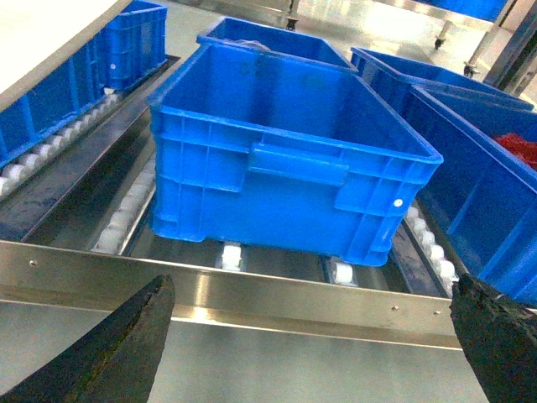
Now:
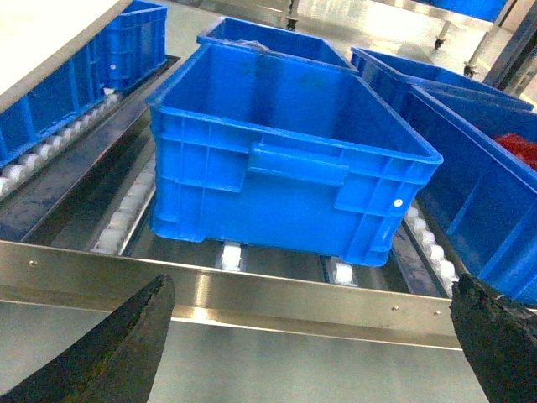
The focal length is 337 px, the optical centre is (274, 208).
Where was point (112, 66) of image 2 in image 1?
[112, 66]
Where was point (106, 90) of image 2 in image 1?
[106, 90]
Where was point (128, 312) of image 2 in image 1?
on the gripper
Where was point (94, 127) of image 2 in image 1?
[94, 127]
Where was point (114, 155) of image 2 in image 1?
[114, 155]
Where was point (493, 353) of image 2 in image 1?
on the gripper
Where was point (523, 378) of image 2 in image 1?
on the gripper
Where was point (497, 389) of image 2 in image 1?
on the gripper
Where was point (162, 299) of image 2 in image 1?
on the gripper
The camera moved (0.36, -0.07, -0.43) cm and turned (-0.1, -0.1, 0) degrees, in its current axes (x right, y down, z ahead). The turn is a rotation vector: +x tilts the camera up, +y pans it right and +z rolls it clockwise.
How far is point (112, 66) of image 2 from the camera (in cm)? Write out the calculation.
In image 1: (112, 66)
Lens distortion: small
With the camera's turn undone = (112, 66) rotated by (0.1, 0.1, 0) degrees = (113, 65)
Shift in x = 113 − 112 = 1 px, too small to triangulate
Depth by eye ≈ 72.8 cm
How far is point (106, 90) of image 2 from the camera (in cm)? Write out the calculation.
In image 1: (106, 90)
Lens distortion: small
With the camera's turn undone = (106, 90) rotated by (0.1, 0.1, 0) degrees = (107, 89)
Shift in x = 107 − 106 = 1 px, too small to triangulate
Depth by eye ≈ 74.4 cm
